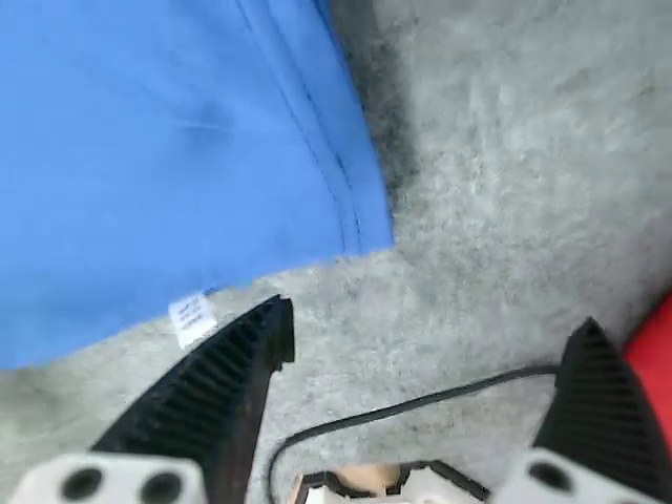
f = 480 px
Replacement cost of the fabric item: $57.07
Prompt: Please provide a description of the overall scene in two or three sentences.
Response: A piece of blue fabric with a stitched edge and a small white tag lies on a mottled grey surface. Two black, ridged gripper fingers reach in from the bottom of the view, with a dark cable running between them. Part of a red item is visible at the right edge.

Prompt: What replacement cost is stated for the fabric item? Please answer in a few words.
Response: $57.07

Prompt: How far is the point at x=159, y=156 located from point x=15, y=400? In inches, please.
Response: around 6.4in

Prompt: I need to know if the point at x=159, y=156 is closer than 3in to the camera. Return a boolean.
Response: false

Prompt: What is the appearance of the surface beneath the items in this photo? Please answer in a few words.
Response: A mottled grey surface.

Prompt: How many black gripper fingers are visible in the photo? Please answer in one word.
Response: Two

